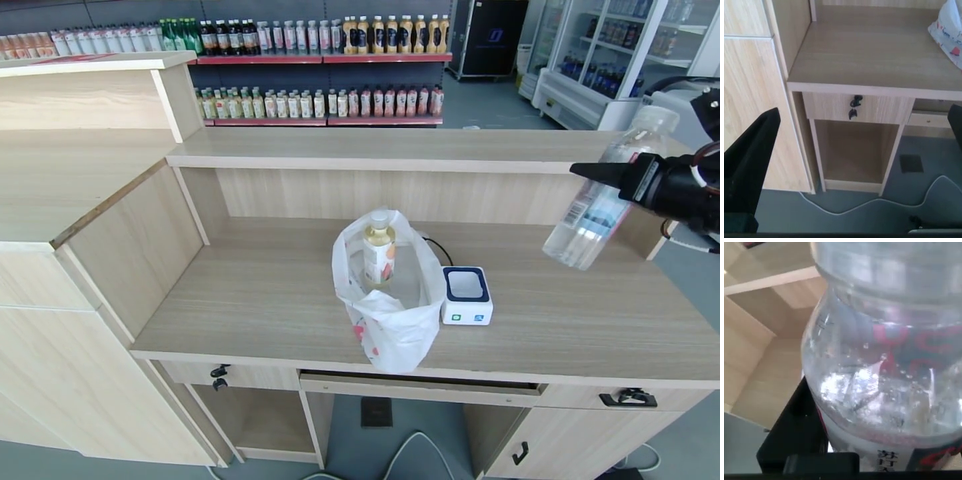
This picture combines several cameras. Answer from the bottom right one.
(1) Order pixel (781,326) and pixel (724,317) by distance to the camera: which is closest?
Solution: pixel (724,317)
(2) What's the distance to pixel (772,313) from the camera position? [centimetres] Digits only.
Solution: 85.4
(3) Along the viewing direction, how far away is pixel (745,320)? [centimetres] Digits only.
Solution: 79.0
